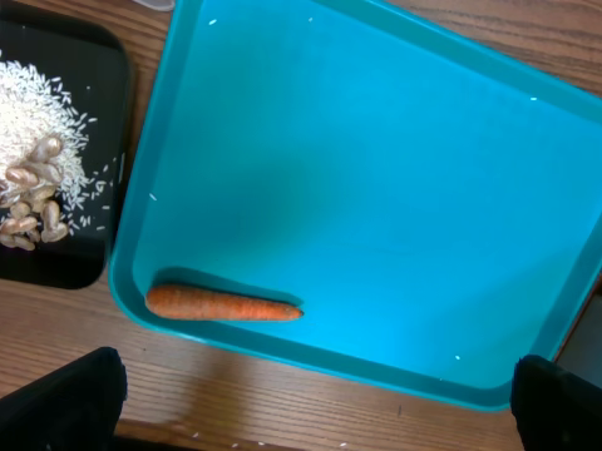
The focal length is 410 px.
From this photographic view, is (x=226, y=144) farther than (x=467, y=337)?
No

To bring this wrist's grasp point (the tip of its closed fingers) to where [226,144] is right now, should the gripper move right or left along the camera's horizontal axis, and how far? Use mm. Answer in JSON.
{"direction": "left", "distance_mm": 62}

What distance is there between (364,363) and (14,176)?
32.7 cm

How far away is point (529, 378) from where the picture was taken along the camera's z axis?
0.281ft

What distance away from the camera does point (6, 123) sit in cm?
30.5

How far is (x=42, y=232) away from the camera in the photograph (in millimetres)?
331

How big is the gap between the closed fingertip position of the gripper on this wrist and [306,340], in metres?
0.288

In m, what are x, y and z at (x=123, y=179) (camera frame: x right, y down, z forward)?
(-0.140, -0.036, 0.328)

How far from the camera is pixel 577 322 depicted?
1.295 feet

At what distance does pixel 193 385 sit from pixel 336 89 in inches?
11.51

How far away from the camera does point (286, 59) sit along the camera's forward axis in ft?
1.012

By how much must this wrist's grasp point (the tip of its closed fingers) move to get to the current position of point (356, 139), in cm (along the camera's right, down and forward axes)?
(4.2, -10.3, 23.3)

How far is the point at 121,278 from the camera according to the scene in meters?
0.337

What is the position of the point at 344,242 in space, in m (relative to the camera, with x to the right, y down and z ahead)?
(0.038, 0.015, 0.351)

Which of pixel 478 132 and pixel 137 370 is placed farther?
pixel 137 370

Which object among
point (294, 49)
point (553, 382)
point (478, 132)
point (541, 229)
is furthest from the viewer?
point (541, 229)

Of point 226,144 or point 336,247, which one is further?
point 336,247

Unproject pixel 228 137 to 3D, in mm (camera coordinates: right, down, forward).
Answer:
(-56, -69, 321)

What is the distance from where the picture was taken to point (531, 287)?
14.82 inches

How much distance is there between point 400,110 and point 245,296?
0.667 feet

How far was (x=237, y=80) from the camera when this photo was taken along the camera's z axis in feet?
1.018

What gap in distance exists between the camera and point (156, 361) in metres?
0.373

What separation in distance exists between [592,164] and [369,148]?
0.204 meters

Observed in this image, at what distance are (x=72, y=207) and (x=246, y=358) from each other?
0.196 meters

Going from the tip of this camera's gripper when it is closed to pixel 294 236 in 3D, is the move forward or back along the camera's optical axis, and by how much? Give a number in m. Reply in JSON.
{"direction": "forward", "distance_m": 0.252}

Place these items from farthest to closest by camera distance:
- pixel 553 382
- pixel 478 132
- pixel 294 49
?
pixel 478 132
pixel 294 49
pixel 553 382

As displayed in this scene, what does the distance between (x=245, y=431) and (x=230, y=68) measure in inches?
13.14
